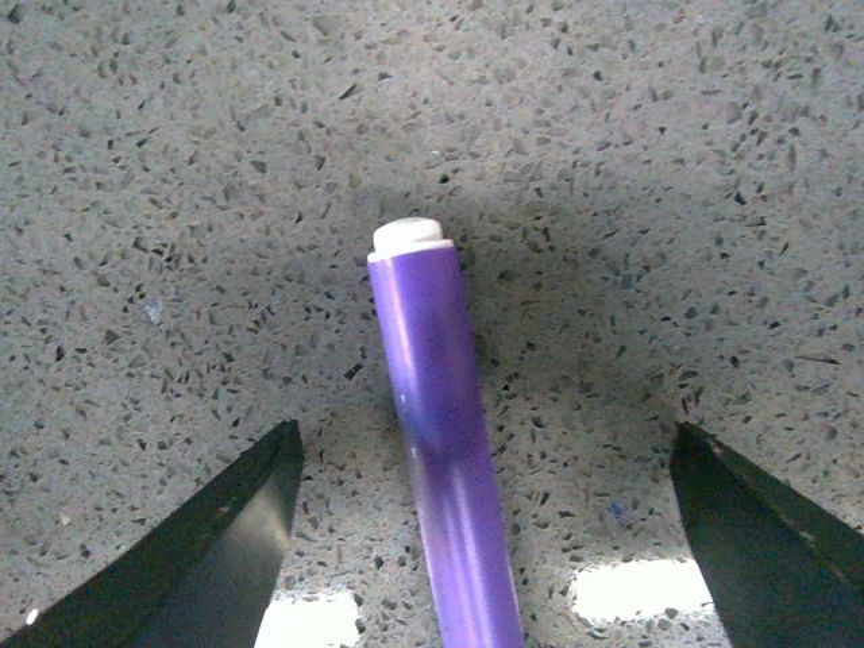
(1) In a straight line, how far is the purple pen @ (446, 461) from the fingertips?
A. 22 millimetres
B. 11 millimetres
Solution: B
